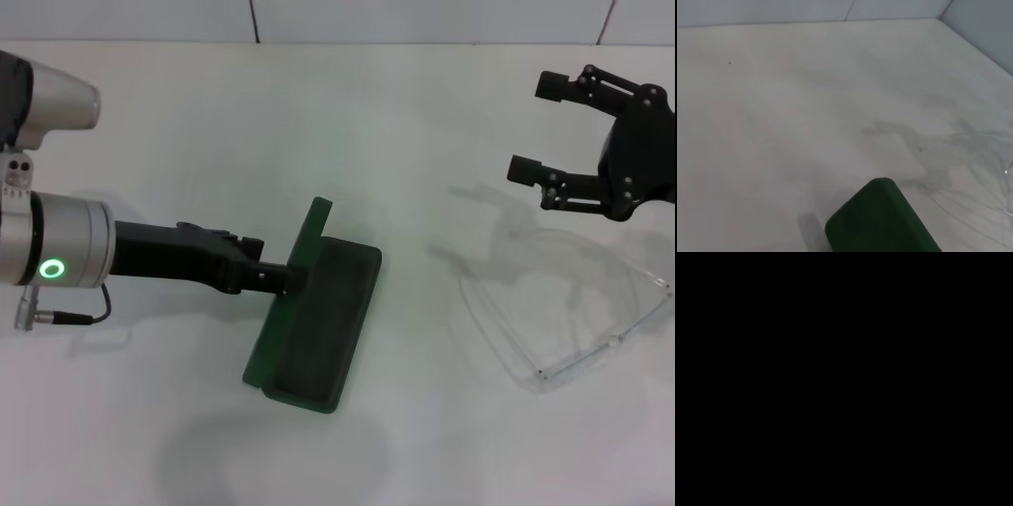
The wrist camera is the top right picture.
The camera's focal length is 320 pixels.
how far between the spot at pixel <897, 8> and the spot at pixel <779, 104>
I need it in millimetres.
401 millimetres.
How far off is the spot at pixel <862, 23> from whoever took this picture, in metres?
0.601 metres.
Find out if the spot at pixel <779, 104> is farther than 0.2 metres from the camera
Yes.
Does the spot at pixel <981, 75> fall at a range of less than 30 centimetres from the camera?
No.
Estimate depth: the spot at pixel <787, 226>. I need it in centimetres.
25.8 centimetres.
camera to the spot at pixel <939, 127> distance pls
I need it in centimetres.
46.1 centimetres.
